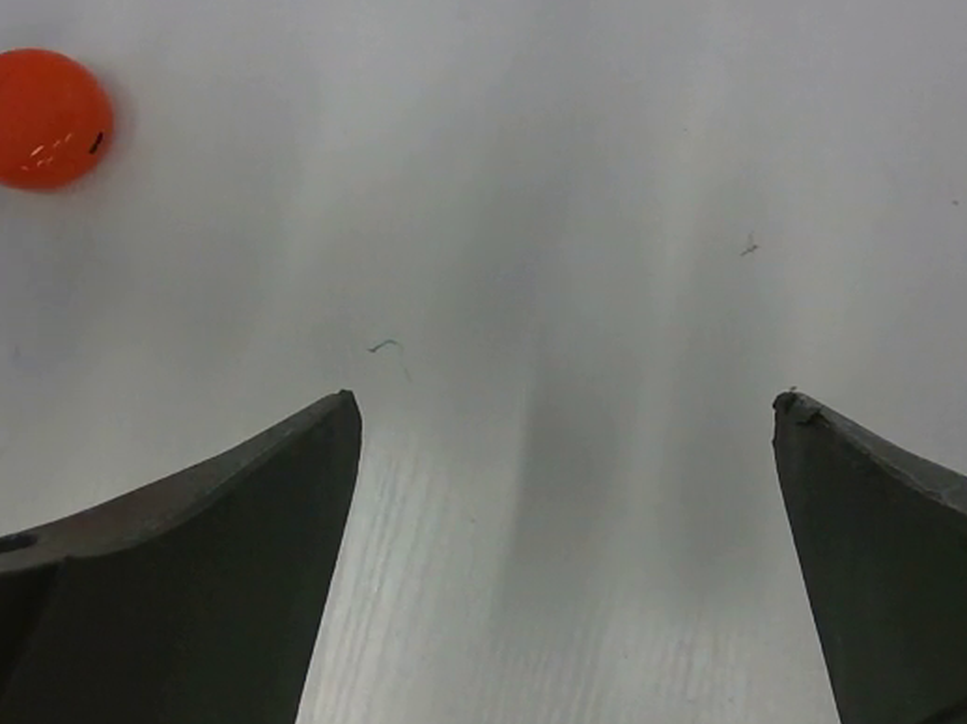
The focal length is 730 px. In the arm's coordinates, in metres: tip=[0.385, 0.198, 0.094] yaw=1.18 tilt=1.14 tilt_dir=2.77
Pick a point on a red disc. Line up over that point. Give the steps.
Red disc: at (45, 118)
Going straight down, the gripper lands at: (577, 442)
Offset right in the picture ~ -0.173 m
Offset up in the picture ~ 0.103 m
Picture right, in the arm's axes = (cos(yaw), sin(yaw)) = (cos(1.18), sin(1.18)) = (0.381, 0.925)
Picture up, in the arm's axes = (-sin(yaw), cos(yaw)) = (-0.925, 0.381)
Move = offset right * picture right + offset up * picture up = -0.173 * (0.381, 0.925) + 0.103 * (-0.925, 0.381) = (-0.161, -0.121) m
Goal = tip + move = (0.385, 0.198) + (-0.161, -0.121) = (0.224, 0.077) m
Distance to move = sqrt((-0.161)**2 + (-0.121)**2) = 0.201 m
Lined up before moving (within 0.02 m)? 0.201 >= 0.02, so no
